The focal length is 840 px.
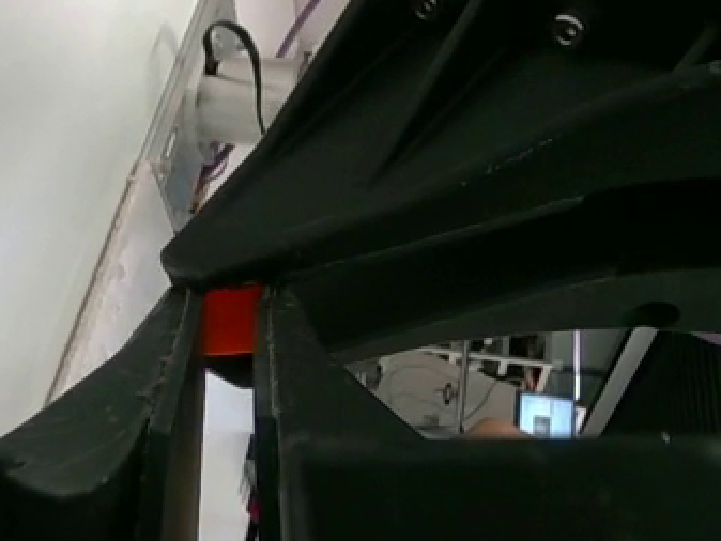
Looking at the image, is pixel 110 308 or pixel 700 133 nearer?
pixel 700 133

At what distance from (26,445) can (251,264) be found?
0.218 ft

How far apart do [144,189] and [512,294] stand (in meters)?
0.409

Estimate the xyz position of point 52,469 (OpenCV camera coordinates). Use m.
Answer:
(-0.025, 0.016, 0.068)

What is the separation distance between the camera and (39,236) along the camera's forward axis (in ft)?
1.302

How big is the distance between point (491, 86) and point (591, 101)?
0.023 metres

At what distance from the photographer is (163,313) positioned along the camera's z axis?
4.82 inches

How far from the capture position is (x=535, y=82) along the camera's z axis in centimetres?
14.7

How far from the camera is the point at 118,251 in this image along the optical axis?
492 mm

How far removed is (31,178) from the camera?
1.243 feet

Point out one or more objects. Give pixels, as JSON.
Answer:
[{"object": "lit screen", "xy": [544, 415]}]

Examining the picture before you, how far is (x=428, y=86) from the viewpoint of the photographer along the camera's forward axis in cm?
14.5

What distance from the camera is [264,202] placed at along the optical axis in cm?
14.5

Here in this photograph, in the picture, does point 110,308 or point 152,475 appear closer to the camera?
point 152,475

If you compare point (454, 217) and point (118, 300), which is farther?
point (118, 300)

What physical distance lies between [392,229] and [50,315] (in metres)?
0.327

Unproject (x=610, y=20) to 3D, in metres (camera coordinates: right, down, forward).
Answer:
(0.042, -0.042, 0.143)

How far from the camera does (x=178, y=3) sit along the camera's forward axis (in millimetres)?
552
